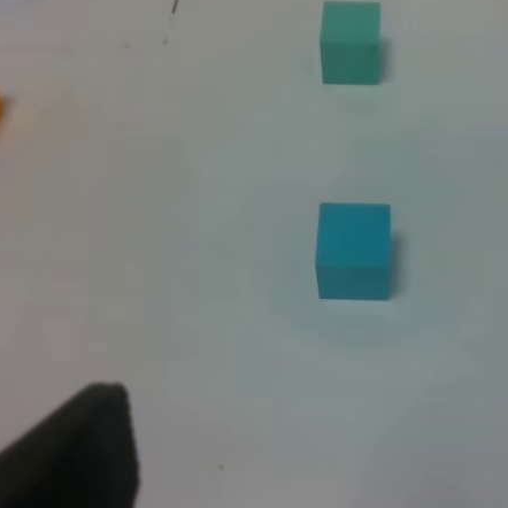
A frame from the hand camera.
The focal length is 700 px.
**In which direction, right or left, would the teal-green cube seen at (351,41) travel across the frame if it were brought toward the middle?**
left

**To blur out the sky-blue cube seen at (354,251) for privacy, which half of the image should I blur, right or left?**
right

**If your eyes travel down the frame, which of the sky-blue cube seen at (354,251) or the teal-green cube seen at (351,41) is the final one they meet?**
the sky-blue cube

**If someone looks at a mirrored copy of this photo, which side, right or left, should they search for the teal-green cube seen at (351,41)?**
left

